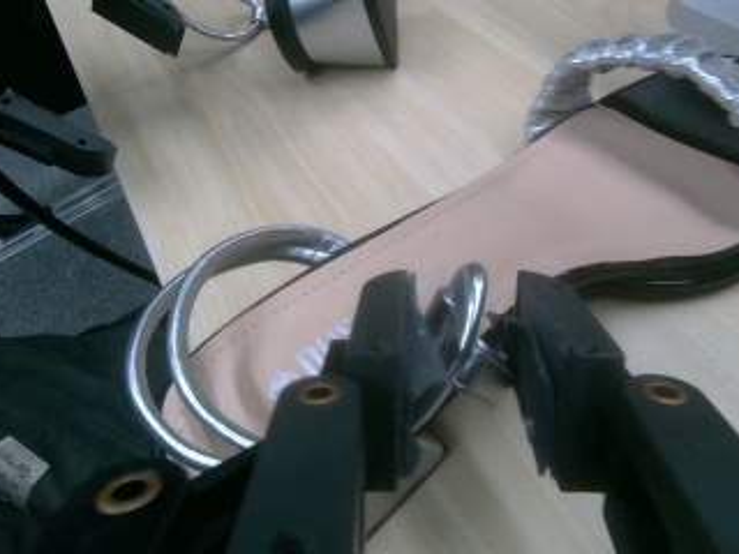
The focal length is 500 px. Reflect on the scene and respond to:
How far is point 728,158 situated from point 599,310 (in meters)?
0.067

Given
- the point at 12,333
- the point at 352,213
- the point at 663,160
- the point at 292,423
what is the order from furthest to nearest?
1. the point at 12,333
2. the point at 352,213
3. the point at 663,160
4. the point at 292,423

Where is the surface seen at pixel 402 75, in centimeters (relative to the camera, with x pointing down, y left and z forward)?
(-9.9, -1.7, 24.6)

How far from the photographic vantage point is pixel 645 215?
154 mm

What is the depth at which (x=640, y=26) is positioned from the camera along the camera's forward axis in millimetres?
226

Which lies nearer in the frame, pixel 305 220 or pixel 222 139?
pixel 305 220

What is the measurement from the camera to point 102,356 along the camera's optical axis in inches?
11.99

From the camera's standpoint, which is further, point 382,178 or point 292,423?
point 382,178

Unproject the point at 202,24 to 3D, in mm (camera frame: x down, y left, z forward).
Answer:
(-154, 101, 314)

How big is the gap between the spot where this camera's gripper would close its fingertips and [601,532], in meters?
0.078

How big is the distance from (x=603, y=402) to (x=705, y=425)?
0.046 ft

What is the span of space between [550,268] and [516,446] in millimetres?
54

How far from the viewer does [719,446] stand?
0.055 meters

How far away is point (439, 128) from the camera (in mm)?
221

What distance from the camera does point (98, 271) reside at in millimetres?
1028

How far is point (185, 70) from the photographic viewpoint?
0.956 feet

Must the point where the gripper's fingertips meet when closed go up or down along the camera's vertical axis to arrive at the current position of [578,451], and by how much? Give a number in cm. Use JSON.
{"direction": "down", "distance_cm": 2.0}

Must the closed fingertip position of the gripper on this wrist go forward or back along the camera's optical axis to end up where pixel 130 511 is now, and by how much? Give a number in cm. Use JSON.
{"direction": "back", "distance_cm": 5.6}

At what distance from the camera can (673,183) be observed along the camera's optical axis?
15.7cm

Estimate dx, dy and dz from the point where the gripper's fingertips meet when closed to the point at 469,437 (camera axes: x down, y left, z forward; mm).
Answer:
(43, -12, 40)

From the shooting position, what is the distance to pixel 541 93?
0.174 metres

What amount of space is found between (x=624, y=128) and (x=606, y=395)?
136 millimetres

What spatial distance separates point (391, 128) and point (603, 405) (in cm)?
18.2

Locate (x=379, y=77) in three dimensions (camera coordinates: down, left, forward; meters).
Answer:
(-0.099, -0.006, 0.249)

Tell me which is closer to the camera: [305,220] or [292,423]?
[292,423]

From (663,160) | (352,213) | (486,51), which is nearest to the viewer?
(663,160)

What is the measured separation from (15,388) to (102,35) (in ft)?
0.724
